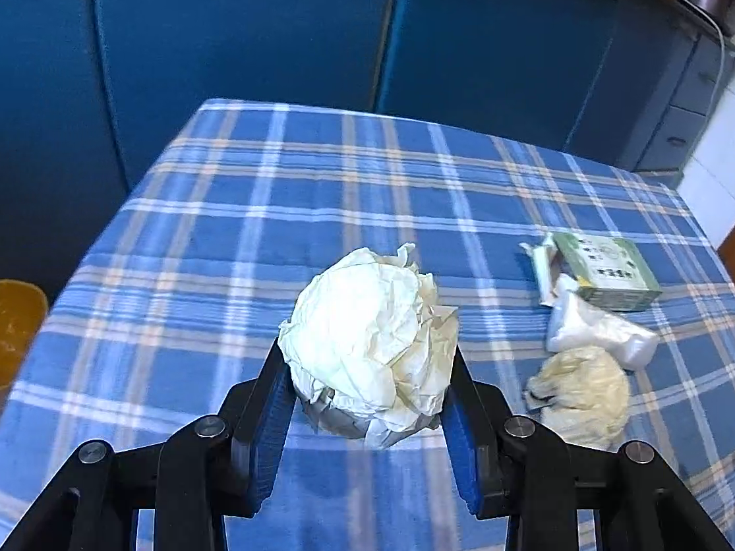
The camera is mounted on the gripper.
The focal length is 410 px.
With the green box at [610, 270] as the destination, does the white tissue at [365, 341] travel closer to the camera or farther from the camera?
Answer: farther
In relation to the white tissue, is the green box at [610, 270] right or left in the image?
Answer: right
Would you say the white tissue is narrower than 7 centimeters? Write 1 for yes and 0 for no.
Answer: 1
